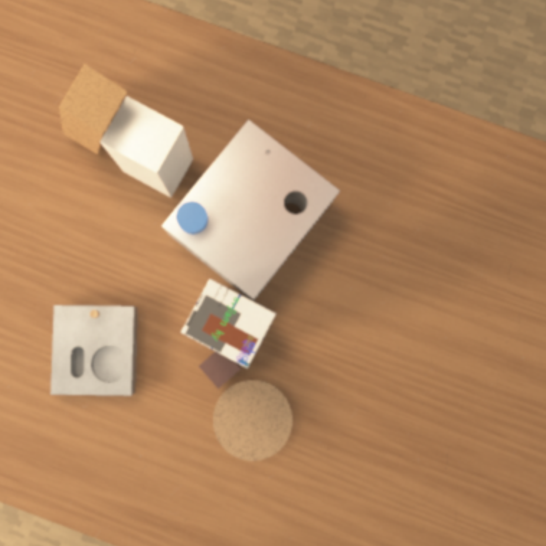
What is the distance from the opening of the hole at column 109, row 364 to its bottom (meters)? 0.010
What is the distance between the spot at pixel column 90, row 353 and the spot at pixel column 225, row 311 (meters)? 0.246
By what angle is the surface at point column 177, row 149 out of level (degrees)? 89
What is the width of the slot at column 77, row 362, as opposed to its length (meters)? 0.017
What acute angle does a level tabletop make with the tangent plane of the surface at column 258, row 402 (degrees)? 0
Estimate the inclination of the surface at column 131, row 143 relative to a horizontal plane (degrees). 0
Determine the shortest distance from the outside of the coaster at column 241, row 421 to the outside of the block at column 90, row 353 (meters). 0.103
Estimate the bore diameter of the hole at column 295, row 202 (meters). 0.029
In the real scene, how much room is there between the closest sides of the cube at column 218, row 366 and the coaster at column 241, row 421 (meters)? 0.010
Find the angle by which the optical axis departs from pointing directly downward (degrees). 6
